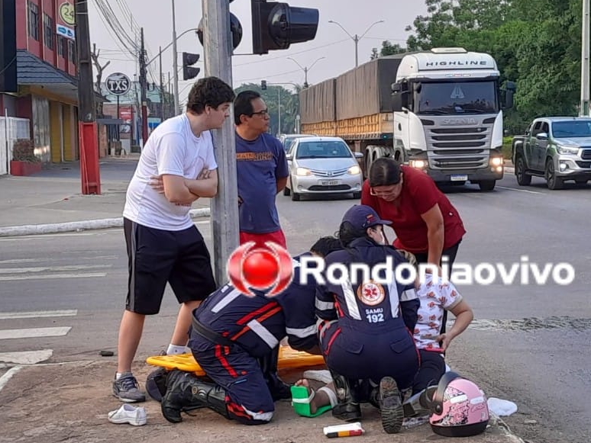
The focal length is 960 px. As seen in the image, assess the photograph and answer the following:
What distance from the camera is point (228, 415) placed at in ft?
17.6

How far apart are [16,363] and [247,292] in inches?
102

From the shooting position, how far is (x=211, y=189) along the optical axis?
594cm

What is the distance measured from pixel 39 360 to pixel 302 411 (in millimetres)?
2656

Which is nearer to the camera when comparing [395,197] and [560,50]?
[395,197]

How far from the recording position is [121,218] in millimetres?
18622

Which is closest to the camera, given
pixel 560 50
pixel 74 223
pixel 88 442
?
pixel 88 442

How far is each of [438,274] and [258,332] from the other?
143 centimetres

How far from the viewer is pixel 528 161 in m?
26.7

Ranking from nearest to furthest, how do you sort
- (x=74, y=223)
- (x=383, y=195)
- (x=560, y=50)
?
(x=383, y=195), (x=74, y=223), (x=560, y=50)

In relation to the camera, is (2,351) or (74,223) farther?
(74,223)

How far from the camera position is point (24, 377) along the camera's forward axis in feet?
21.4

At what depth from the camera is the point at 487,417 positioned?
5.03 meters

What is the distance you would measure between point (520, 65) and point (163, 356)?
4615cm

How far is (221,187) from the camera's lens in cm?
639

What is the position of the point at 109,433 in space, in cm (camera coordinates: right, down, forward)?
(-102, 117, 529)

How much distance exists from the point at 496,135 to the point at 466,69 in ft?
6.00

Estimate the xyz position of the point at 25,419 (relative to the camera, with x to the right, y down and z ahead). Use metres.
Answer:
(-1.56, 1.15, 5.59)

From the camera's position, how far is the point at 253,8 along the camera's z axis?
7.00 m

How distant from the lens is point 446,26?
232 feet

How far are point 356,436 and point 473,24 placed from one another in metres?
74.2

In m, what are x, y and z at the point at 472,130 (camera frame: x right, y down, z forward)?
(4.39, -2.27, 23.94)
